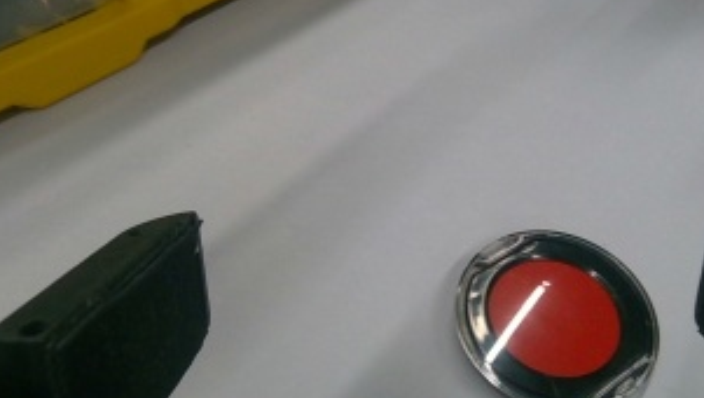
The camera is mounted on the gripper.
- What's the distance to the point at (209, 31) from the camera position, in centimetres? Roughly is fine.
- Roughly 28 cm.
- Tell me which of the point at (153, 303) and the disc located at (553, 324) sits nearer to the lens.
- The point at (153, 303).
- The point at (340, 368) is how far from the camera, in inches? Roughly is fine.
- Roughly 6 in.
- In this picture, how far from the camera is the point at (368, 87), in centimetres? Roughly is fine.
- Roughly 24 cm.
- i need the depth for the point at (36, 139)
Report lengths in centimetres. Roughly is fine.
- Roughly 23 cm.
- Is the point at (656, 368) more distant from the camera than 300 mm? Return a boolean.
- False
